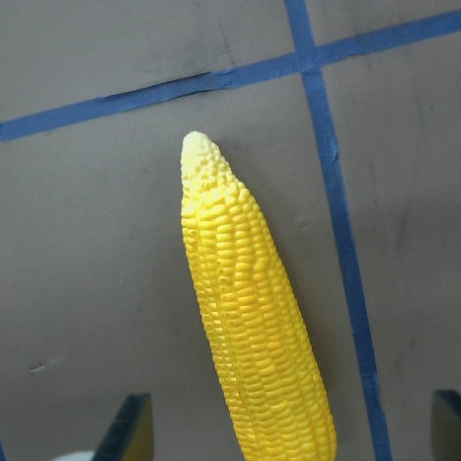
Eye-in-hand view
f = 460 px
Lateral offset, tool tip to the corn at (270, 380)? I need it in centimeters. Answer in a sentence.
The lateral move that lines the hand up with the corn is 0.4 centimeters left.
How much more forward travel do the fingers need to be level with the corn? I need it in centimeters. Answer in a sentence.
The along-axis distance from the fingertips to the corn works out to 5.5 centimeters.
